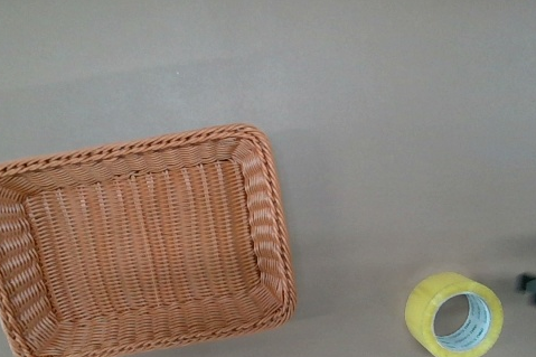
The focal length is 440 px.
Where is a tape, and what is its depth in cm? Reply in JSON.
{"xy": [478, 332], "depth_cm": 56.9}
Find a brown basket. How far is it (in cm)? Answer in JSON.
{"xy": [142, 245], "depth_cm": 55.0}
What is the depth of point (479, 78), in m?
0.549
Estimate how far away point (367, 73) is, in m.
0.539
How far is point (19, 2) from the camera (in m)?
0.502
